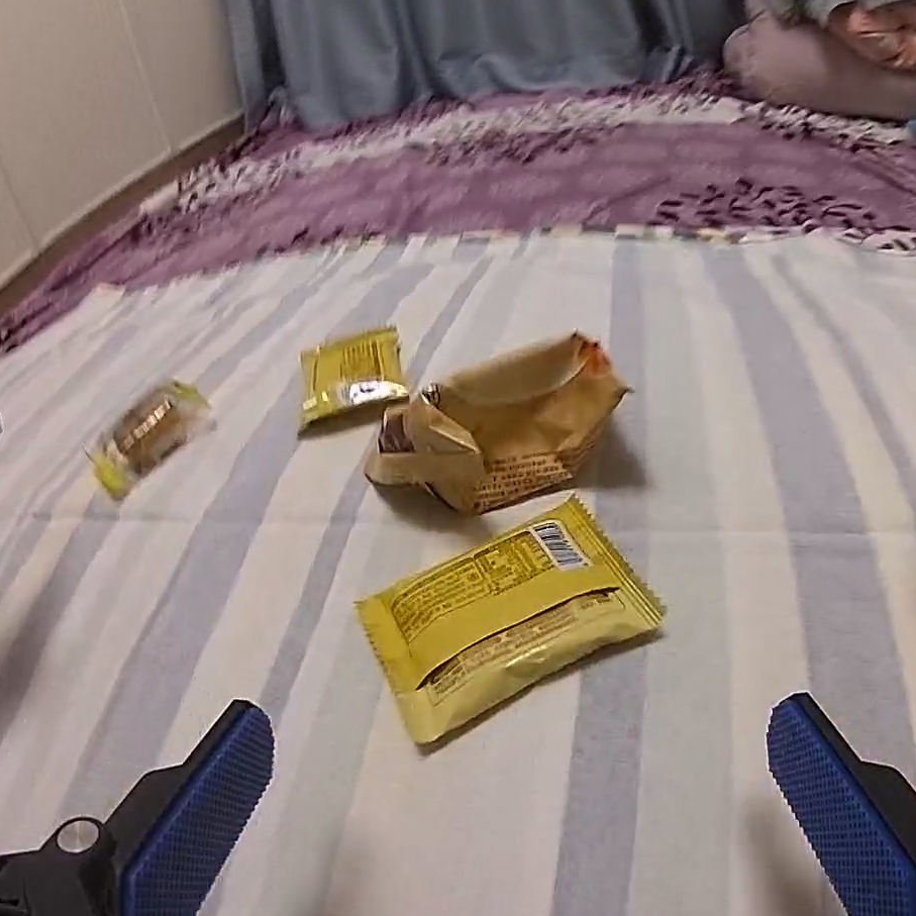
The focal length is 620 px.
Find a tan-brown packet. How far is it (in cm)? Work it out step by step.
Position in the image: (499, 437)
Opposite edges: (370, 480), (628, 386)
Apparent size = √((628 - 370)² + (480 - 386)²) = 275 px
True size ≈ 9.4 cm
Depth = focal length × true size / apparent size = 620 × 9.4 / 275 = 21.2 cm
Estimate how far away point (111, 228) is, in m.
0.874
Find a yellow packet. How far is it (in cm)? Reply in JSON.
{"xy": [351, 375], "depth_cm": 27.6}
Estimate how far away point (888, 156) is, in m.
0.704
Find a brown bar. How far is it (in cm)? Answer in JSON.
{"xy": [149, 433], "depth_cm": 26.8}
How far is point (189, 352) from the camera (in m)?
0.383
